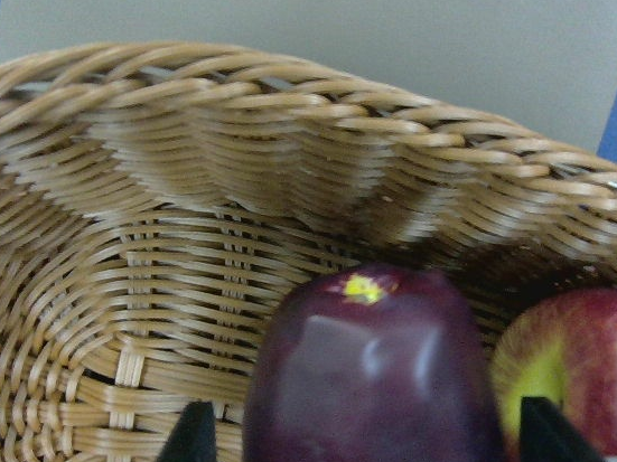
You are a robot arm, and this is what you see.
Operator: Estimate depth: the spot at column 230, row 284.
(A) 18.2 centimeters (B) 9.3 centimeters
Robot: (A) 18.2 centimeters
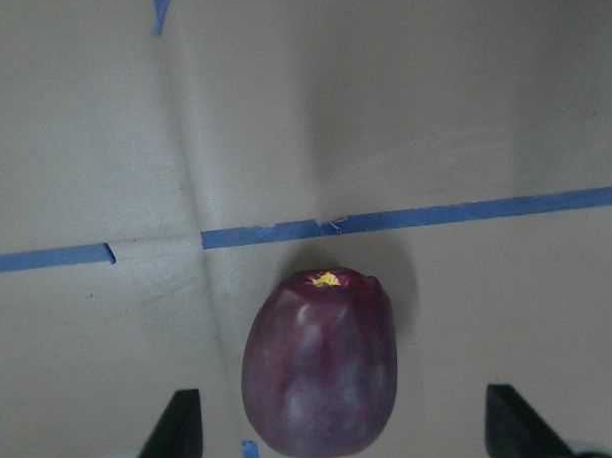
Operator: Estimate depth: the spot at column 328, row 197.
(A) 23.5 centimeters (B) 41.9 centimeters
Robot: (A) 23.5 centimeters
